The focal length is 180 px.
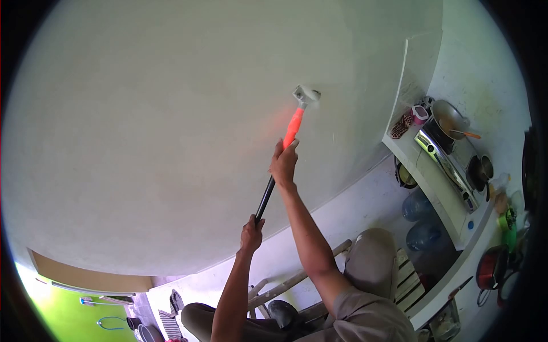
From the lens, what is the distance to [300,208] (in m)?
0.438

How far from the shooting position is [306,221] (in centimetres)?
42.3

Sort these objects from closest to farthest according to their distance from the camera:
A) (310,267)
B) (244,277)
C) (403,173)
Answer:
(310,267)
(244,277)
(403,173)

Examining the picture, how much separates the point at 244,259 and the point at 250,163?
1.013ft

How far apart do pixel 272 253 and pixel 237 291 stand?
1.334m

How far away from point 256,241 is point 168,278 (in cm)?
247.2

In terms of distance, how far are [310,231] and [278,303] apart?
0.429 metres

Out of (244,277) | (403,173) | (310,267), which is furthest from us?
(403,173)

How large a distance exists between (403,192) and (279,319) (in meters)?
1.608

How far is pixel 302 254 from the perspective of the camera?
0.410 metres

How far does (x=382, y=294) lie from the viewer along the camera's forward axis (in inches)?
9.41

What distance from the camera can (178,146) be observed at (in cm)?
41.9

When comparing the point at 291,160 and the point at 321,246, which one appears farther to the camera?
the point at 291,160

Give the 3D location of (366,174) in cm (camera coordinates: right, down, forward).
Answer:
(103.9, 3.2, 165.6)

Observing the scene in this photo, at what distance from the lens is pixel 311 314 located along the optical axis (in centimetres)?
55.7

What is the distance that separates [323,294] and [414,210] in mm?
1483

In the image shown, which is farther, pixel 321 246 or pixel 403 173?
pixel 403 173

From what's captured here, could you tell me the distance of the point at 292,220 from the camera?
1.453 ft

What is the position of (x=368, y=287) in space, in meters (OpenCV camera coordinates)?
(0.203, 0.236, 0.252)

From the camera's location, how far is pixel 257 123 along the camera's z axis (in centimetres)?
45.6

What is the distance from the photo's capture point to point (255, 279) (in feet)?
5.139

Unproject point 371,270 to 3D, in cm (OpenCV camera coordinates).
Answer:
(20.4, 19.5, 25.9)
